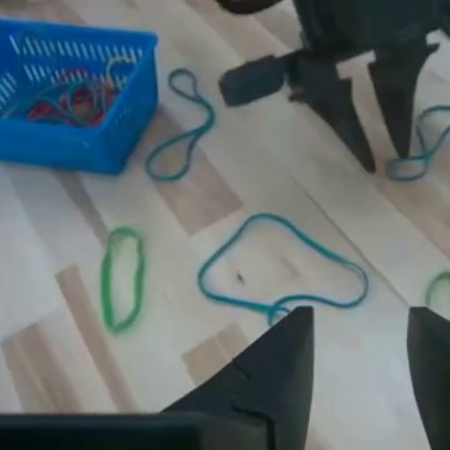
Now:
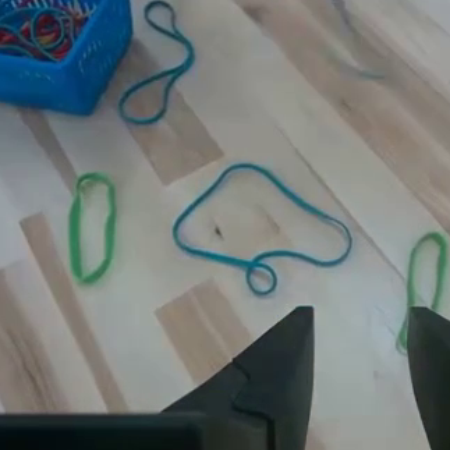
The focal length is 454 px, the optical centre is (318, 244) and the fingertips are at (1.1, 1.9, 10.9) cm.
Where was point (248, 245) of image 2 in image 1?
[269, 291]
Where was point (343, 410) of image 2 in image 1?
[358, 435]
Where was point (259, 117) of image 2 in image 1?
[276, 170]
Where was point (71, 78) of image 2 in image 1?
[104, 142]
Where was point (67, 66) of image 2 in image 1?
[101, 131]
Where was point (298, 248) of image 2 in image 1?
[318, 292]
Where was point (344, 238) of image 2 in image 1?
[361, 281]
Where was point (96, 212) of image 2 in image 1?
[126, 264]
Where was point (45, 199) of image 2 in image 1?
[78, 253]
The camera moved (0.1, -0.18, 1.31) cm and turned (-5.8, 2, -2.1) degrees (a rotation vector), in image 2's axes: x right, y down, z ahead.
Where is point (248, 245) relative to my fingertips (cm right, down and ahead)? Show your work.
In image 1: (269, 291)
Lens distortion: small
Without the rotation = (269, 291) rotated by (5.8, -2, 2.1) degrees = (252, 243)
Parallax in x = 252 - 248 = 4 px, too small to triangulate
Depth by eye: about 28.2 cm
Right of the camera = (x - centre x) * depth / focal length = (248 - 318) * 28.2 / 454 = -4.3 cm
Down from the camera = (y - centre y) * depth / focal length = (245 - 244) * 28.2 / 454 = 0.1 cm
From the fingertips = (right, down, depth) - fingertips = (-4.3, 0.1, 28.2) - (1.1, 1.9, 10.9) = (-5.4, -1.8, 17.3) cm
Would the fingertips close on that exact spot? no
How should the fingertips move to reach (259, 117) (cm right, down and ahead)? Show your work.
In image 1: (276, 170)
Lens distortion: small
Without the rotation = (276, 170) rotated by (5.8, -2, 2.1) degrees = (263, 120)
Parallax in x = 263 - 259 = 4 px, too small to triangulate
Depth by eye: about 32.8 cm
Right of the camera = (x - centre x) * depth / focal length = (259 - 318) * 32.8 / 454 = -4.3 cm
Down from the camera = (y - centre y) * depth / focal length = (117 - 244) * 32.8 / 454 = -9.2 cm
From the fingertips = (right, down, depth) - fingertips = (-4.3, -9.2, 32.8) - (1.1, 1.9, 10.9) = (-5.4, -11.1, 21.9) cm
Would the fingertips close on that exact spot? no
